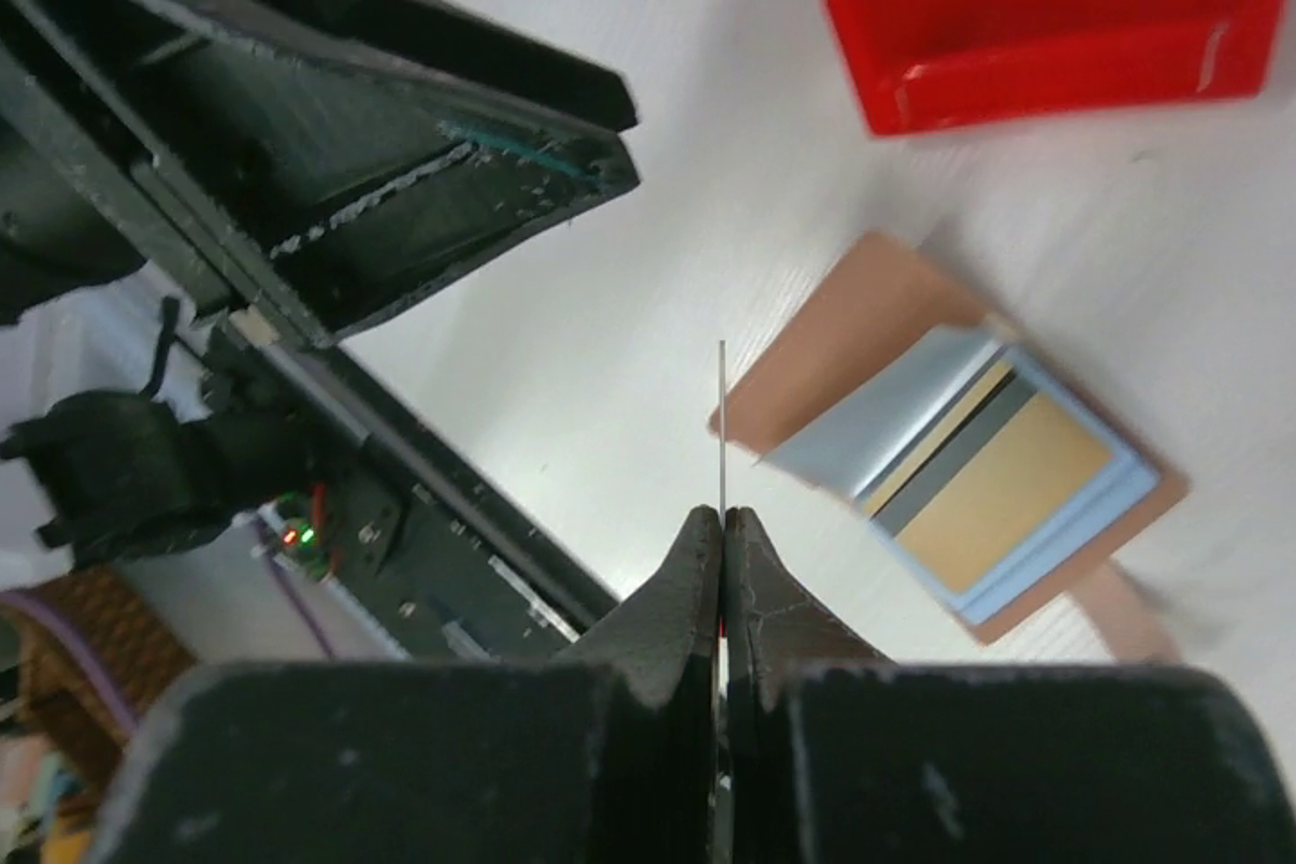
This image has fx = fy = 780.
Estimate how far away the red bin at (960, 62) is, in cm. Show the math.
Real size ~ 11.9 cm
Opposite edges: (850, 67), (1266, 67)
Size in the image = 1266 - 850 = 416 px
Distance from the camera = focal length * real size / size in the image = 780 * 11.9 / 416 = 22.3 cm
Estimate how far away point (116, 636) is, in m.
0.628
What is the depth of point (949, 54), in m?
0.246
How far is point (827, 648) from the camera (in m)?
0.079
